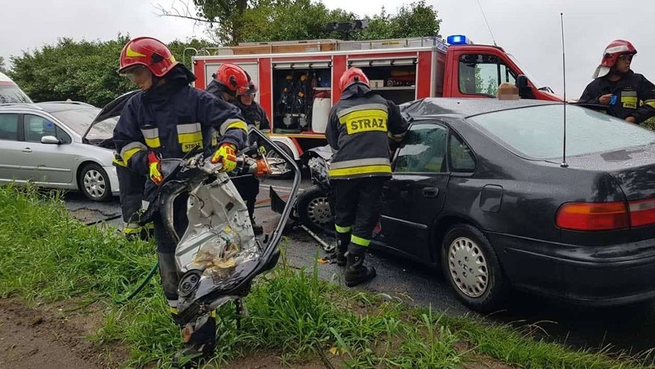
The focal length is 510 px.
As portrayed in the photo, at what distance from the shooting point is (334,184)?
14.7 ft

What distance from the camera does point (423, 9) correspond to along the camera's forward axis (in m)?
17.8

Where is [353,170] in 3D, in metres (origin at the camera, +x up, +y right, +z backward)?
(0.12, 0.21, -4.17)

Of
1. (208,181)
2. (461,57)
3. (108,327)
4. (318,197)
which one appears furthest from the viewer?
(461,57)

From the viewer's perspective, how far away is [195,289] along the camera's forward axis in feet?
8.61

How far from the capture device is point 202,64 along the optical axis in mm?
10773

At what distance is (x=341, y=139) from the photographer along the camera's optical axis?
14.3ft

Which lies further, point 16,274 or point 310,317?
point 16,274

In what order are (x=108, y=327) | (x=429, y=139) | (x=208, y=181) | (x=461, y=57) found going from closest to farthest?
(x=208, y=181) → (x=108, y=327) → (x=429, y=139) → (x=461, y=57)

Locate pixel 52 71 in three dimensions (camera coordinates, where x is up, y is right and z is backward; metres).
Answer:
(5.42, -13.13, -24.25)

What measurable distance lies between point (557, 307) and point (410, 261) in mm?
1430

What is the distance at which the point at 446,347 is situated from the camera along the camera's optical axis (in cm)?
279

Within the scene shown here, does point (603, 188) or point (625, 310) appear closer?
point (603, 188)

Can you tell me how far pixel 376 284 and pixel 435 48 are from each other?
5.51 m

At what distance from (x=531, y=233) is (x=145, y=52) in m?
2.54

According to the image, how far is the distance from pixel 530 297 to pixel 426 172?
1.23m

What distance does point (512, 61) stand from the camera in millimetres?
8430

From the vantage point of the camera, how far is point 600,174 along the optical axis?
2928mm

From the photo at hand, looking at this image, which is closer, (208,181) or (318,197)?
(208,181)

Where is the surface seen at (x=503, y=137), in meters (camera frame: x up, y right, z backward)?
(0.33, 1.25, -3.61)

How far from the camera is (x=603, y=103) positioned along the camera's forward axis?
5.70m

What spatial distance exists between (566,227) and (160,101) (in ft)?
8.24

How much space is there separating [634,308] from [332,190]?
8.77 feet
